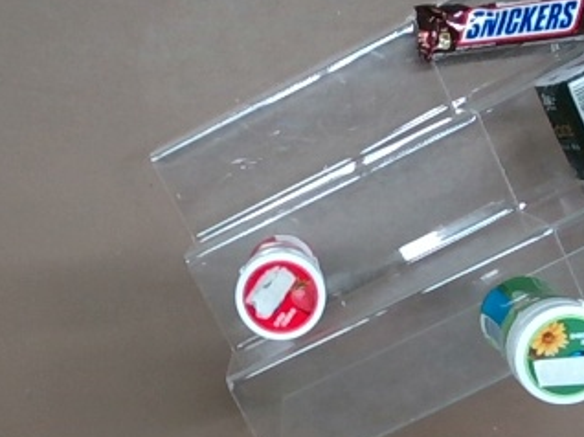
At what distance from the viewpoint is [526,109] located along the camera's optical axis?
560mm

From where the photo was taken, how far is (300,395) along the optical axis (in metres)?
0.57

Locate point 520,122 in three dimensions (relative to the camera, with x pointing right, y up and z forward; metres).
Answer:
(0.176, 0.074, 0.561)

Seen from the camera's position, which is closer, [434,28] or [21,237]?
[434,28]

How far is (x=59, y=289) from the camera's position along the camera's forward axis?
1.934ft

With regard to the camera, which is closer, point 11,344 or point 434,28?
point 434,28

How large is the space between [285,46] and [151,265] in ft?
0.66

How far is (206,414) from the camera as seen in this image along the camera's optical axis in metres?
0.60

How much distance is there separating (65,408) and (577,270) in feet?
1.37

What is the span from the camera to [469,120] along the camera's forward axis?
1.836 feet

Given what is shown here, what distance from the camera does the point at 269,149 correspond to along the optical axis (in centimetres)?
56.6

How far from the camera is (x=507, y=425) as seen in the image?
60.0 cm

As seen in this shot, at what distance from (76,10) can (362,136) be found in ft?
0.78

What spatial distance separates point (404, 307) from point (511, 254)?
105 millimetres

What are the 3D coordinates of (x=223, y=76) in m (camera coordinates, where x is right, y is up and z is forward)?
(-0.053, 0.109, 0.562)

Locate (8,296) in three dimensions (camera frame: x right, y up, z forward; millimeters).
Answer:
(-230, -64, 593)

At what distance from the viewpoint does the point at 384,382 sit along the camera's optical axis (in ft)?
1.83

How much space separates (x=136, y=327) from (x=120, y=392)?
5.7 cm

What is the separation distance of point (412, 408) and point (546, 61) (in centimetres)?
27.6

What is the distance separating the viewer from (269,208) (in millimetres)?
569
